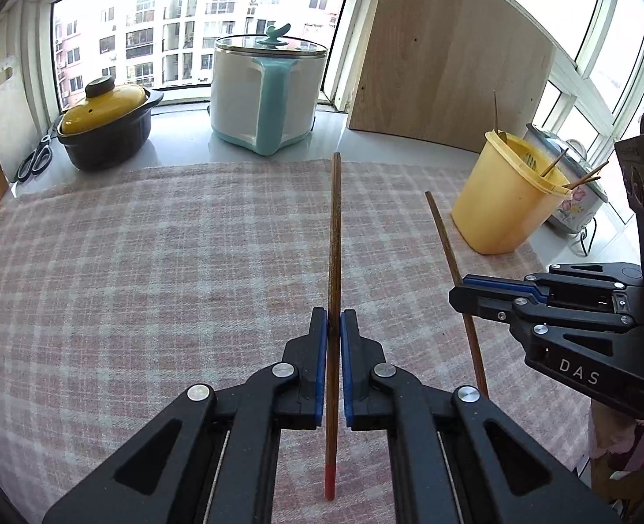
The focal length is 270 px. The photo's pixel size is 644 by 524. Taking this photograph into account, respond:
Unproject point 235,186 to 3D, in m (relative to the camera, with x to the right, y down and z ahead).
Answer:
(-0.104, -0.088, 0.303)

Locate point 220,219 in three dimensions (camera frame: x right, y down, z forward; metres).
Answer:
(-0.107, -0.044, 0.271)

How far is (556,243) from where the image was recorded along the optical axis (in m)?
0.41

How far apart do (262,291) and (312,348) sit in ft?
0.49

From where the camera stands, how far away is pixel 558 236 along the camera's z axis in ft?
1.42

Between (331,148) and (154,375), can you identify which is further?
(331,148)

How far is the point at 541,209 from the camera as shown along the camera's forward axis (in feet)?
0.80

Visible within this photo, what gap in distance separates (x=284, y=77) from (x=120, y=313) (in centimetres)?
29.3

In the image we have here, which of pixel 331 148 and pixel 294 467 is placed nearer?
pixel 294 467

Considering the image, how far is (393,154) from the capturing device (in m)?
0.44

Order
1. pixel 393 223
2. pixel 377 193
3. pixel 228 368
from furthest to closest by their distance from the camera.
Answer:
pixel 377 193, pixel 393 223, pixel 228 368

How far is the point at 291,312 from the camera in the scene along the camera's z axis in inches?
8.98

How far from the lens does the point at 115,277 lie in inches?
8.03

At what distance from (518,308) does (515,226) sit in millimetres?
228

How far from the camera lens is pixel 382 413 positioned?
67 millimetres

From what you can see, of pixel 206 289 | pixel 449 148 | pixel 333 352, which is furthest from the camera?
pixel 449 148

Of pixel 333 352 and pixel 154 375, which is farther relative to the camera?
pixel 154 375

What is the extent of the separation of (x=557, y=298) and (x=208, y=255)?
283mm

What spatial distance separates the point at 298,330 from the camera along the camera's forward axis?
0.22 metres

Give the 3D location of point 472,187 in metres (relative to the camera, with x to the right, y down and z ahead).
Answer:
(0.194, -0.094, 0.303)

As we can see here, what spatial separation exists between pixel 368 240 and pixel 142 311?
23.9cm

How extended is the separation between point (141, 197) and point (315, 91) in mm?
274

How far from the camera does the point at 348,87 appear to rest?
0.46m
